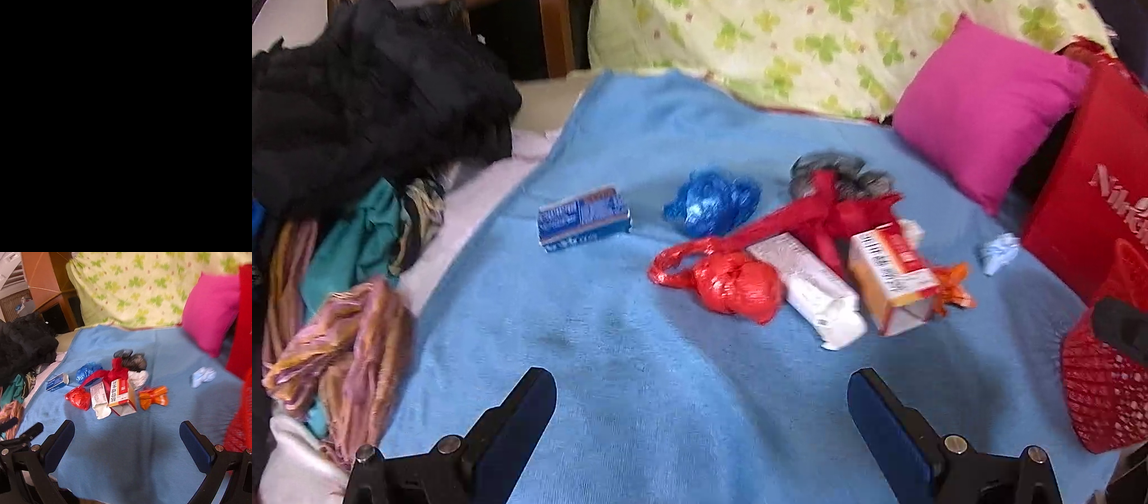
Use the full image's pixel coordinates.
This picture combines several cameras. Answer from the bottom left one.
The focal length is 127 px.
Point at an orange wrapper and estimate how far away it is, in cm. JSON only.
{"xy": [152, 397], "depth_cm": 28.2}
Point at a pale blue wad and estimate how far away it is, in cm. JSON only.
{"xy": [203, 376], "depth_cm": 28.3}
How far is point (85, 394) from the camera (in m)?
0.338
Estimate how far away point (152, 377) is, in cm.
35.3
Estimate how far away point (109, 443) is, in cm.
24.1
